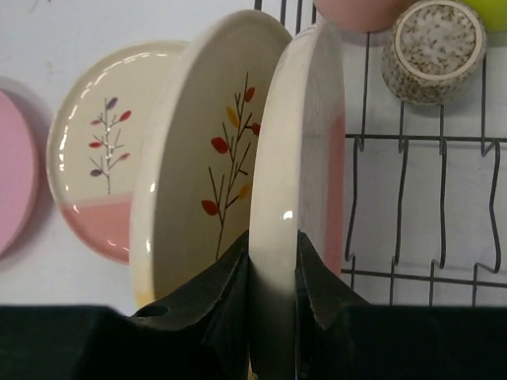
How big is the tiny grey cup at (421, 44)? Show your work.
Actual span ≈ 6.4 cm
Opposite edges: (393, 25), (470, 76)
Span in the image = sqrt((470 - 393)^2 + (76 - 25)^2) = 92 px
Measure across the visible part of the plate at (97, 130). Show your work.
Actual span ≈ 18.7 cm
Opposite edges: (78, 236), (128, 47)
Span in the image = sqrt((128 - 78)^2 + (236 - 47)^2) = 196 px
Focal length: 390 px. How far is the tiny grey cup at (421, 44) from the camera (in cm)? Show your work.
Depth = focal length * actual span / span in the image = 390 * 6.4 / 92 = 27.1 cm
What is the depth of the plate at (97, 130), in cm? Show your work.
Depth = focal length * actual span / span in the image = 390 * 18.7 / 196 = 37.2 cm
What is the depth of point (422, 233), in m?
0.31
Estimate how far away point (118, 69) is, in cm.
37.4
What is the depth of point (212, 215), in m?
0.17
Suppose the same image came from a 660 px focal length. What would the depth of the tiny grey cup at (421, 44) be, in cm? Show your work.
Depth = focal length * actual span / span in the image = 660 * 6.4 / 92 = 45.9 cm
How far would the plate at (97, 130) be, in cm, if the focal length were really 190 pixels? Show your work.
Depth = focal length * actual span / span in the image = 190 * 18.7 / 196 = 18.1 cm
